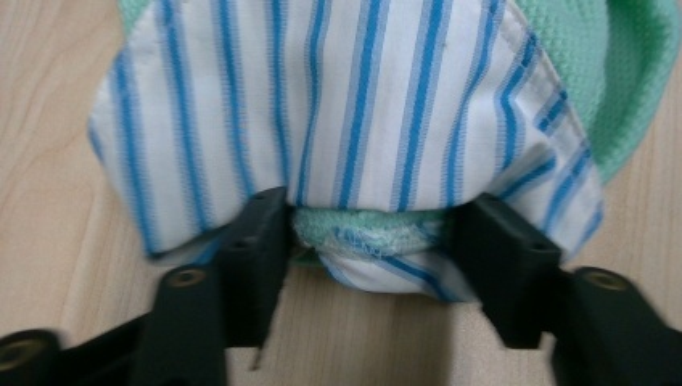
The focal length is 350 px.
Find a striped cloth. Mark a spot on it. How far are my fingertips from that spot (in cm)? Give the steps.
Where the fingertips would meet: at (370, 216), depth ≈ 11.4 cm
Striped cloth: at (385, 105), depth ≈ 8.0 cm
Ahead = object depth − fingertip depth = 8.0 − 11.4 = -3.4 cm
Right of the fingertips ≈ 0.0 cm
Down from the fingertips ≈ -2.8 cm
Distance = √(ahead² + right² + down²) = √((-3.4)² + 0.0² + (-2.8)²) = 4.4 cm
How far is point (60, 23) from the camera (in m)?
0.13
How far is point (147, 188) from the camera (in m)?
0.09
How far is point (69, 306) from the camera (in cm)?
11.0
